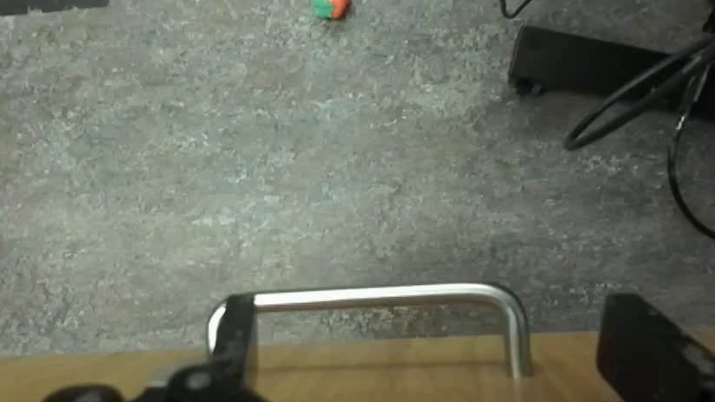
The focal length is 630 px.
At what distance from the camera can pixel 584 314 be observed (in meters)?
0.92

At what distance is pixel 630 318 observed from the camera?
0.15 m

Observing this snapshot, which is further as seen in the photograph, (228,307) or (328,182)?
(328,182)

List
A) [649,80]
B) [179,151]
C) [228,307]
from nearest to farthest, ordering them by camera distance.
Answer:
[228,307]
[649,80]
[179,151]

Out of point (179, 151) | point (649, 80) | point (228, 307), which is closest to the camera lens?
point (228, 307)

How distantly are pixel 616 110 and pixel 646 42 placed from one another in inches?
3.83

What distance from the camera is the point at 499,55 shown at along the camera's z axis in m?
0.94

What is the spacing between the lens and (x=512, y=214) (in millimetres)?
930

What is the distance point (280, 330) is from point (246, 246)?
13.9 cm

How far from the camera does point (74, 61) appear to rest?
999 mm

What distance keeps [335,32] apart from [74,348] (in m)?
0.65

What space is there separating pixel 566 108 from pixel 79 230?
30.18 inches

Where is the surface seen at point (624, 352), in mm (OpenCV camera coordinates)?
(61, 35, 151)

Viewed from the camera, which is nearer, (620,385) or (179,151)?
(620,385)

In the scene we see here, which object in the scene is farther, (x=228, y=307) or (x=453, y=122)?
(x=453, y=122)

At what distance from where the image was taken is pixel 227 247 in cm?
96.7

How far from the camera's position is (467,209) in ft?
3.07

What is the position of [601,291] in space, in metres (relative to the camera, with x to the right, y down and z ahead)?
(0.337, 0.127, 0.915)

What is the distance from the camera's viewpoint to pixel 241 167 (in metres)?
0.97

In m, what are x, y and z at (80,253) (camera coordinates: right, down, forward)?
(-0.452, 0.085, 0.997)

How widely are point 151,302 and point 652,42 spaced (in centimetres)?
82.0

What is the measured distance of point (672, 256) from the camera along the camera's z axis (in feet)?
2.98

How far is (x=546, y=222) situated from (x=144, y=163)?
0.61m
